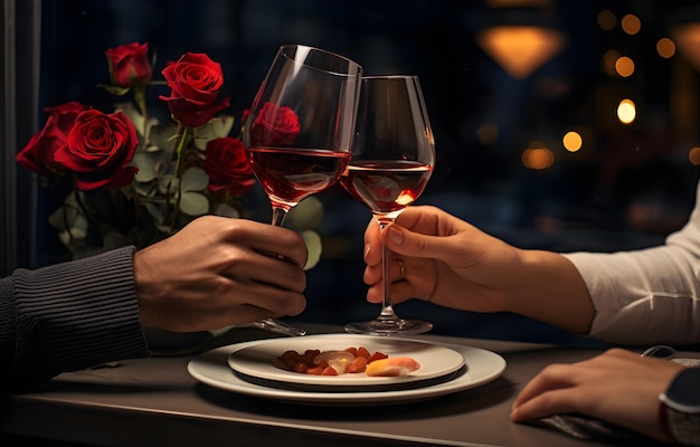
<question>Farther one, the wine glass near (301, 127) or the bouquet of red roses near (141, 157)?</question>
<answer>the bouquet of red roses</answer>
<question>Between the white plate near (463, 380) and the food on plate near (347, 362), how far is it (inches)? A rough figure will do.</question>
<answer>4 in</answer>
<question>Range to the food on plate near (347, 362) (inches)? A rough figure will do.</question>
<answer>47 in</answer>
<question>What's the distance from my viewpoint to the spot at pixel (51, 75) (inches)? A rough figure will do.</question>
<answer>71 in</answer>
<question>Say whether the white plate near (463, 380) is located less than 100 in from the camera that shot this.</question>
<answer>yes</answer>
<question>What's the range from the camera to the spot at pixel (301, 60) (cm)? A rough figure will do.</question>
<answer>118 cm</answer>
